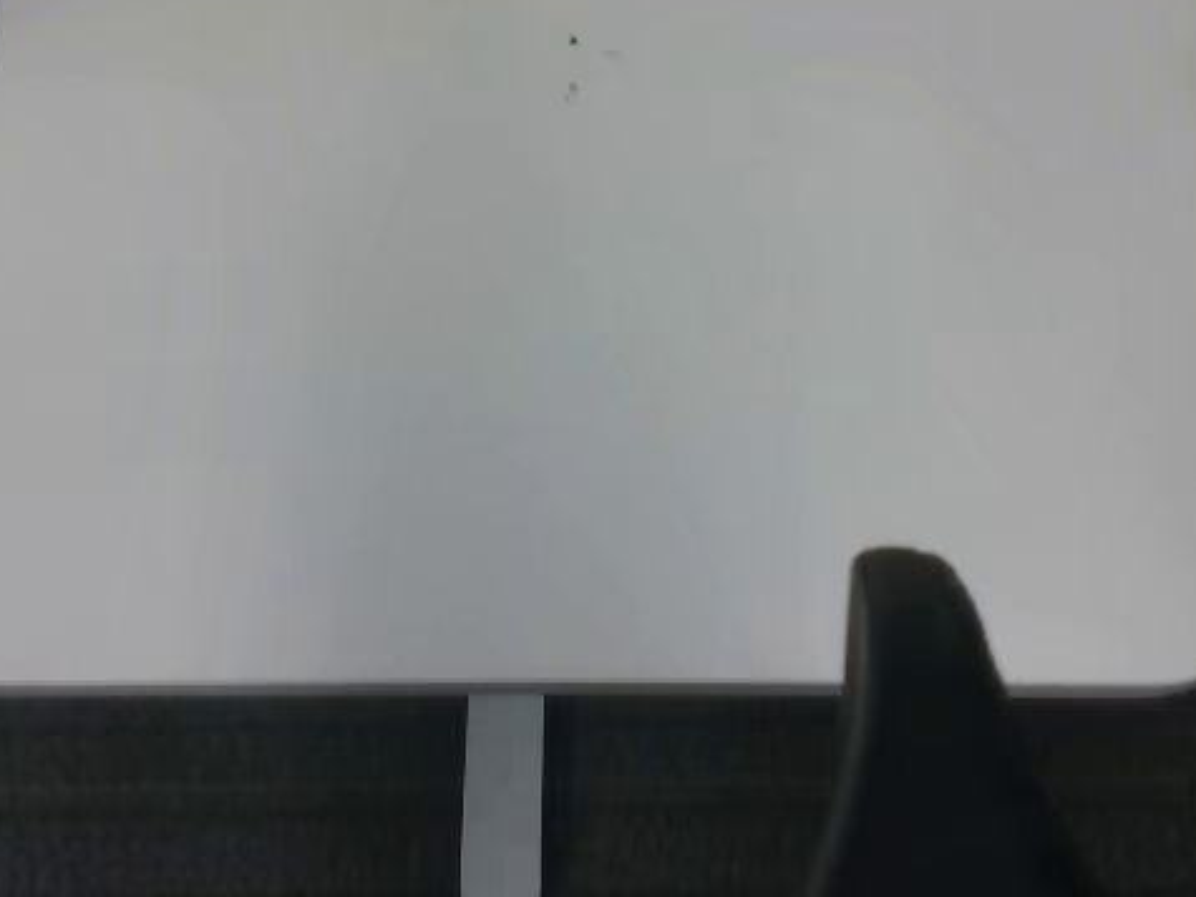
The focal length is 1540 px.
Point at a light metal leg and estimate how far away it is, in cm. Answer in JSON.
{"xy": [504, 797], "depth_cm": 127.5}
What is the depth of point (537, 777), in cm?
128.3
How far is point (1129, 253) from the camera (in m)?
0.533
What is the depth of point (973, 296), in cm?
53.0
